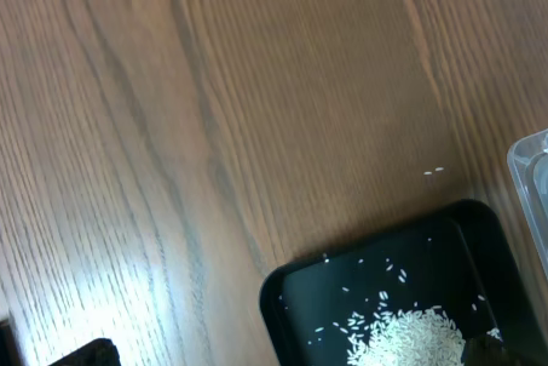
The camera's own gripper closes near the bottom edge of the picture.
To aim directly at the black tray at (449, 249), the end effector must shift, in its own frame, down.
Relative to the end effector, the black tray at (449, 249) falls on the right.
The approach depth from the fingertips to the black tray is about 207 mm.
